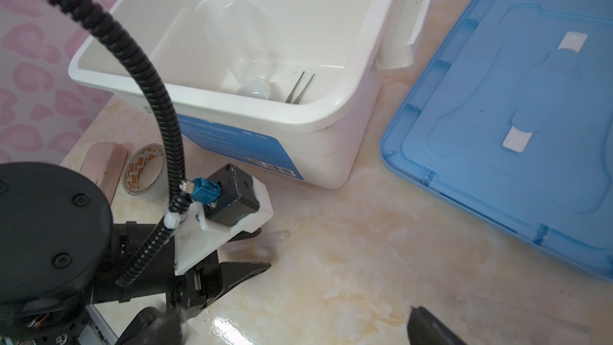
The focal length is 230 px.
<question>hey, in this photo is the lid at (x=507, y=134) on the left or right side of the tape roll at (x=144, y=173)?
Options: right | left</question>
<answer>right</answer>
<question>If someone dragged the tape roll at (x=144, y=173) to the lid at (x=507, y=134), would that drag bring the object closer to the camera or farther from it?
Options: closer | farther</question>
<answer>closer</answer>
